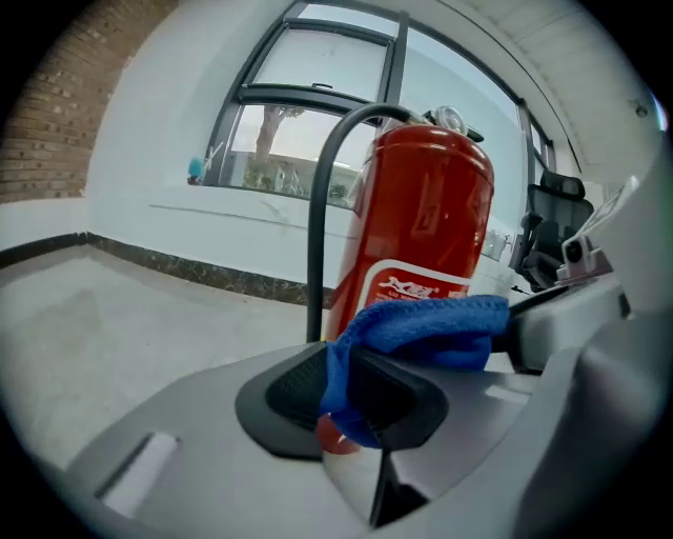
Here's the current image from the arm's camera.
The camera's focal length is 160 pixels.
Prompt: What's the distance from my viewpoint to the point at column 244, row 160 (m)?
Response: 0.764 m

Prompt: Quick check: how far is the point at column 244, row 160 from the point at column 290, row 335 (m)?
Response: 0.982 m

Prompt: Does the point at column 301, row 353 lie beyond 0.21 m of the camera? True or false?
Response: false

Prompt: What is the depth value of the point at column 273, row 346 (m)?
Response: 0.368 m

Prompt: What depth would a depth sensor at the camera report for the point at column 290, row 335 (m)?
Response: 0.429 m

